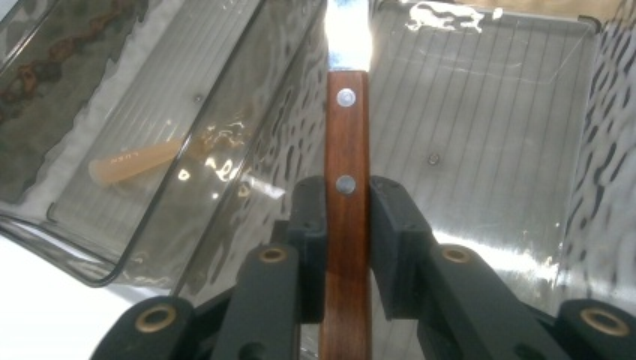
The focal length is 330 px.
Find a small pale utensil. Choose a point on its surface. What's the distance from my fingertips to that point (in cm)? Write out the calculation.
Where the fingertips would meet: pixel (343, 199), depth ≈ 11.2 cm
Small pale utensil: pixel (135, 162), depth ≈ 23.1 cm
Forward = object depth - fingertip depth = 23.1 - 11.2 = 11.9 cm
Right of the fingertips ≈ -13.8 cm
Down from the fingertips ≈ -1.9 cm
Total distance = √(forward² + right² + down²) = √(11.9² + (-13.8)² + (-1.9)²) = 18.3 cm
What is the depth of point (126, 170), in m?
0.232
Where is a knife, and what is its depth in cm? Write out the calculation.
Pixel: (345, 141)
Edges: (326, 180), (368, 180)
Span in pixels = 368 - 326 = 42 px
True span ≈ 1.2 cm
Depth = focal length × true span / span in pixels = 330 × 1.2 / 42 = 9.4 cm
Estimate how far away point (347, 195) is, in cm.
8.9
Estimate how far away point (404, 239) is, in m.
0.070
